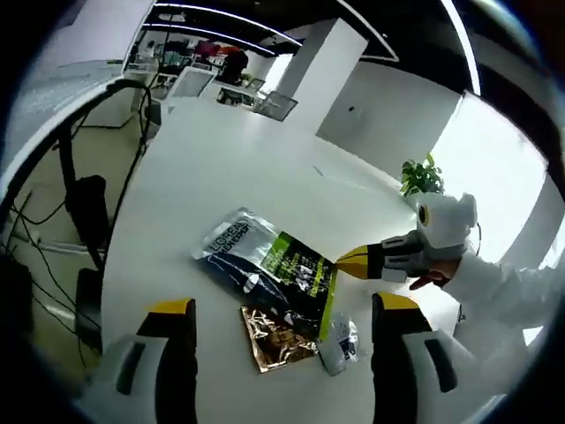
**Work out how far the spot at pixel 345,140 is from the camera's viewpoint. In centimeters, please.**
311.8 cm

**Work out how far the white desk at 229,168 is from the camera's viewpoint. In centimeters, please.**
32.7 cm

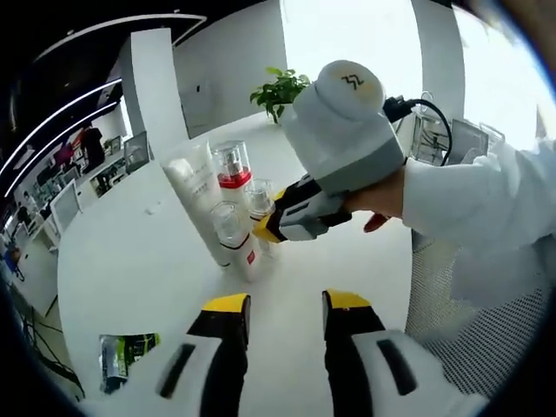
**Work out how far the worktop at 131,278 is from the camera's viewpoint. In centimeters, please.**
24.1 cm

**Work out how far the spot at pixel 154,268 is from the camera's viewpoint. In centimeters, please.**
26.3 cm

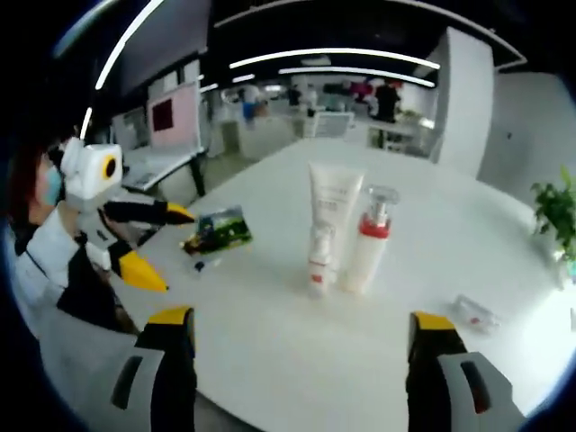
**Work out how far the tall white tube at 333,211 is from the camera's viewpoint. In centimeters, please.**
21.9 cm

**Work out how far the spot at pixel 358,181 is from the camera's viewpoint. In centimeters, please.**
19.4 cm

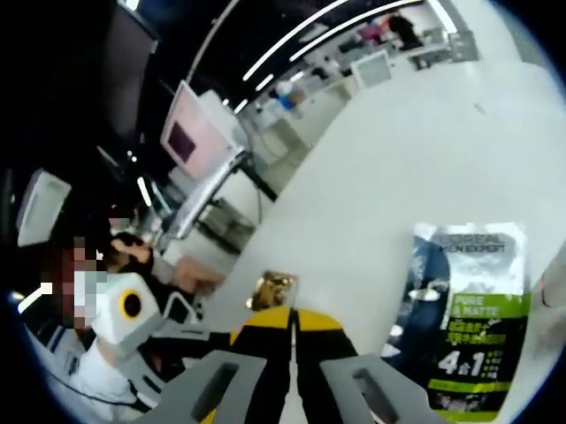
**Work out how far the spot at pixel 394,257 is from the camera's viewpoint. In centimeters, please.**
15.5 cm

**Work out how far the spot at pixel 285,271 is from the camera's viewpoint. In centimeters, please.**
24.4 cm

